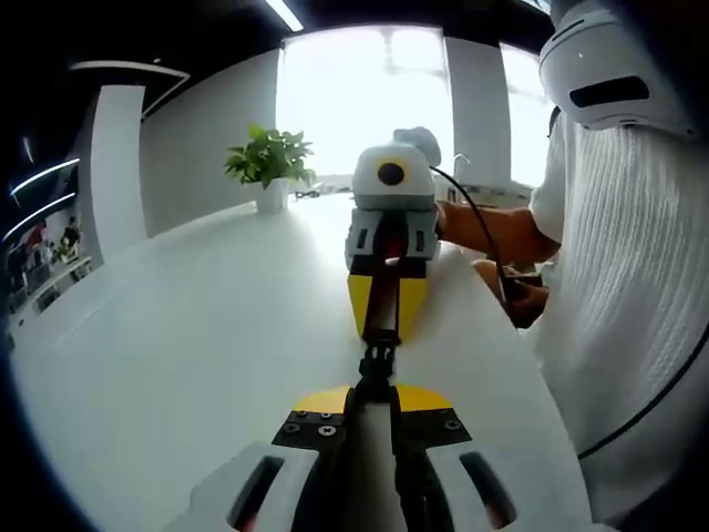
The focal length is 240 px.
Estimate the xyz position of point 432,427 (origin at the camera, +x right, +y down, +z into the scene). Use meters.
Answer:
(0.024, 0.052, 0.066)

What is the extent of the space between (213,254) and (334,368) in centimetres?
37.5

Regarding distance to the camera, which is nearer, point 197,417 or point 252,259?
point 197,417

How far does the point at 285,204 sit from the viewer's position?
870 millimetres

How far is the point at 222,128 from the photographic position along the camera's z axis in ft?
5.621

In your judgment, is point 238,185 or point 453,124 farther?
point 238,185

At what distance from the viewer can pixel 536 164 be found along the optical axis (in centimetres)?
158.6

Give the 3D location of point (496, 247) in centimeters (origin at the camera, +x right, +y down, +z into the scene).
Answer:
(20.4, -4.5, 31.5)

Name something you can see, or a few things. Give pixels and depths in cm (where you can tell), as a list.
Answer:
- potted plant (269,164): 70.2 cm
- white table (166,355)

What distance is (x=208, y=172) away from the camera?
189.9 centimetres

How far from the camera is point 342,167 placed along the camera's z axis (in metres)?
2.048

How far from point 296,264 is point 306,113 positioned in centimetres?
224.4

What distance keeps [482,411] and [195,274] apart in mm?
397

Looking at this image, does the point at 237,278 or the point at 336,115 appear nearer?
the point at 237,278

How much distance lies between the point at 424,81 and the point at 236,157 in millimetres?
1934

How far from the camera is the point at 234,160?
28.60 inches

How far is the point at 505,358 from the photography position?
0.463 ft

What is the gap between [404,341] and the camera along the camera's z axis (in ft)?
0.555
